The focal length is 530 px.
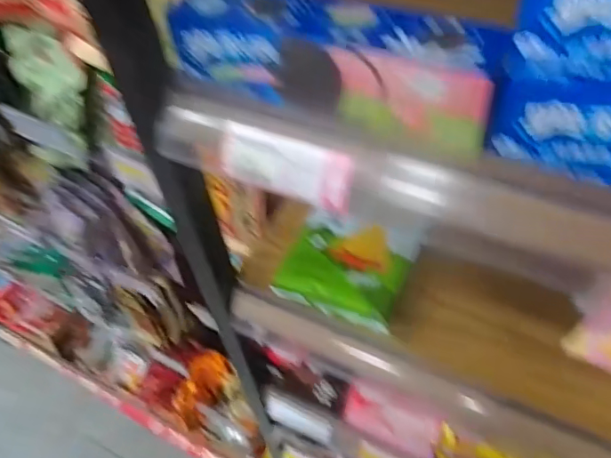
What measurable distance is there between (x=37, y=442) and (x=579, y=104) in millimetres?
2021

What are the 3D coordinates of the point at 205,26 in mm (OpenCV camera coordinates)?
(-62, -125, 327)

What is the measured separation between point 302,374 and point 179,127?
0.441 m

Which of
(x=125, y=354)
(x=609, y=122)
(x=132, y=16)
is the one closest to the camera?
(x=609, y=122)

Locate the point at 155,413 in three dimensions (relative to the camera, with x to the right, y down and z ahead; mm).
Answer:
(-418, 516, 1463)

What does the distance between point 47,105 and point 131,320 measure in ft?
2.379

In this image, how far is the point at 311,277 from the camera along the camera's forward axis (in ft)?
1.615

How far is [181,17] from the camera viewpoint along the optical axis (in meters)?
0.330

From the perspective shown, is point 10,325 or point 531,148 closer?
point 531,148

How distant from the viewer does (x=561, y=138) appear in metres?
0.266

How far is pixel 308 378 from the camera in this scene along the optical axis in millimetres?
709

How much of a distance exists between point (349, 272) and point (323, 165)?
183 mm

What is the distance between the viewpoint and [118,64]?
0.345 m

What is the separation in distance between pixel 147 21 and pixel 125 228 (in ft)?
2.513

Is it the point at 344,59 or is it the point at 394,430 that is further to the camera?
the point at 394,430

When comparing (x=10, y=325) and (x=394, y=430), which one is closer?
(x=394, y=430)

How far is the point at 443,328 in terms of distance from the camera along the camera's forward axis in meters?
0.566

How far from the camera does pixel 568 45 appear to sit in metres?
0.242

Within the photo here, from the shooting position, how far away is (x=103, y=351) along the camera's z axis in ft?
5.056

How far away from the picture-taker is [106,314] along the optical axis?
55.36 inches

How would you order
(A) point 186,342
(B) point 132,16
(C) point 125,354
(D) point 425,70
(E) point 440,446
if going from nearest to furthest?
(D) point 425,70 < (B) point 132,16 < (E) point 440,446 < (A) point 186,342 < (C) point 125,354

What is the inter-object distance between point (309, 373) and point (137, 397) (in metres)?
0.925

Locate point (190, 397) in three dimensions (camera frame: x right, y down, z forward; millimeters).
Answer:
(-299, 440, 1372)
